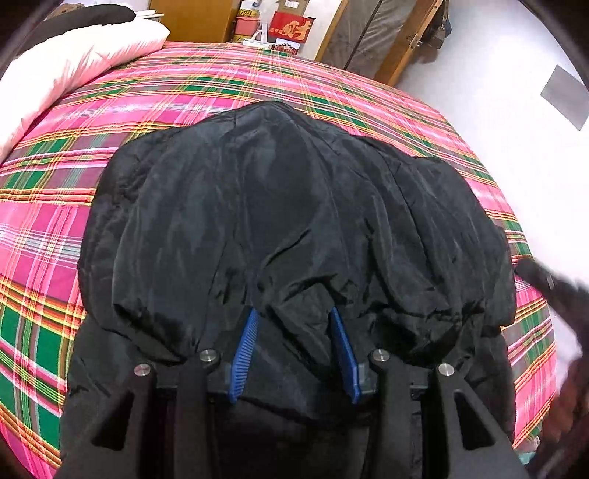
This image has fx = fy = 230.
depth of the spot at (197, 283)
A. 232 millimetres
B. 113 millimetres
B

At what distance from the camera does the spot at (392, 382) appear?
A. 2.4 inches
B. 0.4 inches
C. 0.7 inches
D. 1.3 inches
A

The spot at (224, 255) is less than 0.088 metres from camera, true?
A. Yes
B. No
B

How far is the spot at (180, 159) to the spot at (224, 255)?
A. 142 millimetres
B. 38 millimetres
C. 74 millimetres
C

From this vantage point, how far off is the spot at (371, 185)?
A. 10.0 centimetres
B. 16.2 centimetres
B

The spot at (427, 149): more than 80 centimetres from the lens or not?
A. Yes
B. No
B

